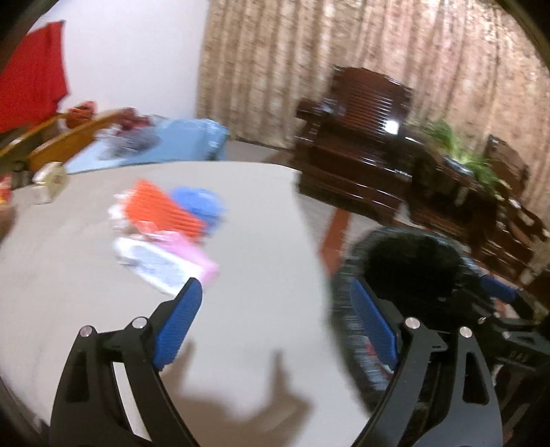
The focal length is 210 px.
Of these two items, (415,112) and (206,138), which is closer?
(206,138)

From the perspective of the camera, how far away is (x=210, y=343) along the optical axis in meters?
0.181

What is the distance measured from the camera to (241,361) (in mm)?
171

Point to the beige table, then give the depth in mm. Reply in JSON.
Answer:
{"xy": [241, 275], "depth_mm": 255}

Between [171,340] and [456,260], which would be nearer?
[171,340]

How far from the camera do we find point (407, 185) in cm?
107.2

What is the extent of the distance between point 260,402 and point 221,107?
251.6 centimetres

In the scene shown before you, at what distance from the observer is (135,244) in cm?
22.9

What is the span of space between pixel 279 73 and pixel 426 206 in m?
1.784

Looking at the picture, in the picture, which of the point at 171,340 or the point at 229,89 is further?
the point at 229,89

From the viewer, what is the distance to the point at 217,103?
2057 millimetres

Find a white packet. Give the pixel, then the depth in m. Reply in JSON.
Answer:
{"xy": [151, 265], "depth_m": 0.231}

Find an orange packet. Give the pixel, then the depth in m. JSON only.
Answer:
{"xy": [162, 206], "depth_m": 0.256}

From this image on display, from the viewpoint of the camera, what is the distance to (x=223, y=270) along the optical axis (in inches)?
10.10

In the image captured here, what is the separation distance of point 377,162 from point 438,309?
106.5 cm

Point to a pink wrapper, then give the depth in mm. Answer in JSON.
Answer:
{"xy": [186, 251], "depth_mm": 232}

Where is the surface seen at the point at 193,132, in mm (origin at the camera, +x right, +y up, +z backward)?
(-327, 367, -726)

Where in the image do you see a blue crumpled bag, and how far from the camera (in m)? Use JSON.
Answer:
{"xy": [199, 203], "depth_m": 0.281}

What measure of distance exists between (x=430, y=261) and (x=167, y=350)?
0.424 m

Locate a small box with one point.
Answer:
(48,182)

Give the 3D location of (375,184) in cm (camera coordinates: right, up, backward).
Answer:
(59.4, 25.0, -115.4)

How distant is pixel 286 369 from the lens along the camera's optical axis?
0.169 m

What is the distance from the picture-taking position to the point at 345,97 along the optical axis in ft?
4.756
